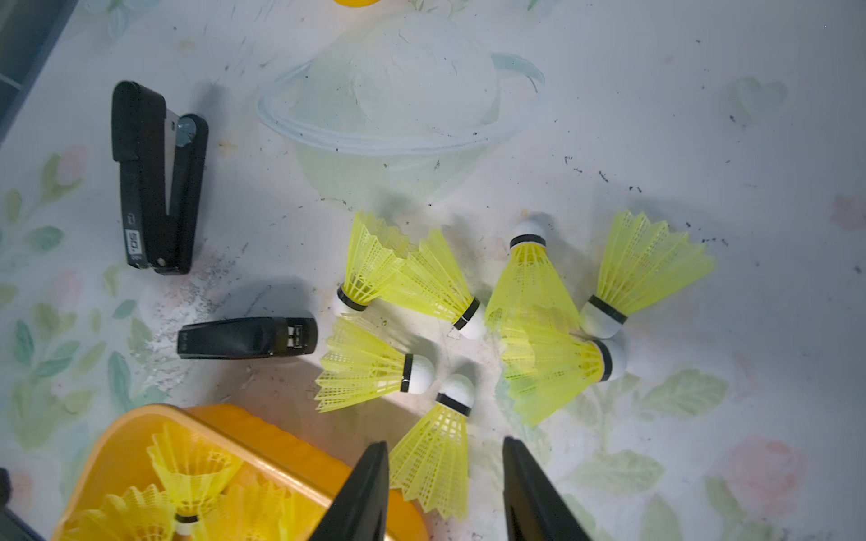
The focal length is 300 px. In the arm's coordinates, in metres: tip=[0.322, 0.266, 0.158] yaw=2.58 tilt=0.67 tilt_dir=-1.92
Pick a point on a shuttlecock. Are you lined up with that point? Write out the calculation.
Shuttlecock: at (428, 460)
Where the gripper would land if lowered straight down: (464, 387)
Offset right in the picture ≈ -0.024 m
Offset up in the picture ≈ -0.044 m
Picture right, in the arm's axes = (cos(yaw), sin(yaw)) = (cos(2.58), sin(2.58)) = (-0.846, 0.533)
Picture up, in the arm's axes = (-sin(yaw), cos(yaw)) = (-0.533, -0.846)
Move = offset right × picture right + offset up × picture up = -0.024 × (-0.846, 0.533) + (-0.044) × (-0.533, -0.846) = (0.044, 0.024) m
Target = tip + move = (0.322, 0.266) + (0.044, 0.024) = (0.366, 0.290) m
Distance to move = √(0.044² + 0.024²) = 0.050 m
Lined up (within 0.02 m)? 0.050 ≥ 0.02, so no
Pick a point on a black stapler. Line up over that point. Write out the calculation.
Black stapler: at (158, 139)
Where the gripper would land if lowered straight down: (464, 387)
Offset right in the picture ≈ -0.263 m
Offset up in the picture ≈ 0.190 m
Picture right, in the arm's axes = (cos(yaw), sin(yaw)) = (cos(2.58), sin(2.58)) = (-0.846, 0.533)
Picture up, in the arm's axes = (-sin(yaw), cos(yaw)) = (-0.533, -0.846)
Move = offset right × picture right + offset up × picture up = -0.263 × (-0.846, 0.533) + 0.190 × (-0.533, -0.846) = (0.121, -0.301) m
Target = tip + move = (0.322, 0.266) + (0.121, -0.301) = (0.443, -0.035) m
Distance to move = √(0.121² + (-0.301)²) = 0.324 m
Already lined up (within 0.02 m)? 0.324 ≥ 0.02, so no
